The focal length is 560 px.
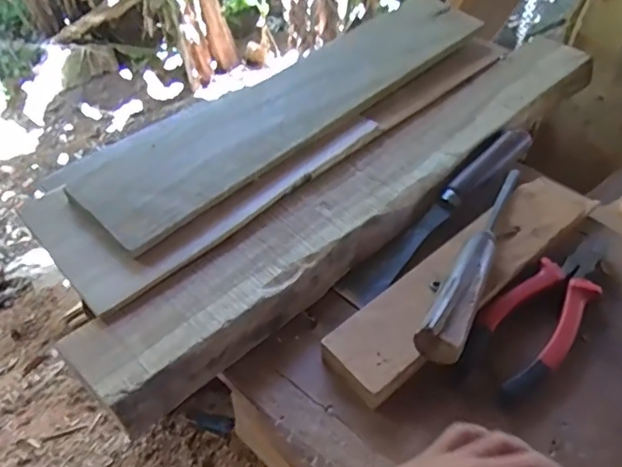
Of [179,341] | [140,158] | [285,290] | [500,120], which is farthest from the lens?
[500,120]

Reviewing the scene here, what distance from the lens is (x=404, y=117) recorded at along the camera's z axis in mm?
581

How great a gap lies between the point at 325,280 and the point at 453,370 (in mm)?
124

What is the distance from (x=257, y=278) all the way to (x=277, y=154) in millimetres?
130

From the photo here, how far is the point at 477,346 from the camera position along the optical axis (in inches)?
17.09

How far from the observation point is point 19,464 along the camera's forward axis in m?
1.222

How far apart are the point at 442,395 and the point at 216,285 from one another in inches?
7.47

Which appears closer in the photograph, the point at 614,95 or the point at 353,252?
the point at 353,252

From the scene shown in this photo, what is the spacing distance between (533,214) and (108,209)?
36.9cm

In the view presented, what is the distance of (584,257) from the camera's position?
47.4 cm

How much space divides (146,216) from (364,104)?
0.254 metres

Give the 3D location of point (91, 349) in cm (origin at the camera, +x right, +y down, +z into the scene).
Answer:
(-15.5, 8.2, 39.5)

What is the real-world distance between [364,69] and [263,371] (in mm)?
349

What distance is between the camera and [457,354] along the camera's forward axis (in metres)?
0.386

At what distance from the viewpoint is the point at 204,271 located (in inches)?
17.57

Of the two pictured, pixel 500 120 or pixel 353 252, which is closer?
pixel 353 252

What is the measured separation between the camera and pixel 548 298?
1.495ft

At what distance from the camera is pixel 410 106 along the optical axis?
0.592 metres

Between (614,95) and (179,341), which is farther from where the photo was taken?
(614,95)

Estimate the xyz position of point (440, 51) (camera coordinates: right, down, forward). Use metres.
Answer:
(0.151, -0.211, 0.650)

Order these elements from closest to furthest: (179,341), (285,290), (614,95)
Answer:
(179,341) → (285,290) → (614,95)

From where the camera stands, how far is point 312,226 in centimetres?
48.1

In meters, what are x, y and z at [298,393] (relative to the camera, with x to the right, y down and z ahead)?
(-0.009, 0.119, 0.415)
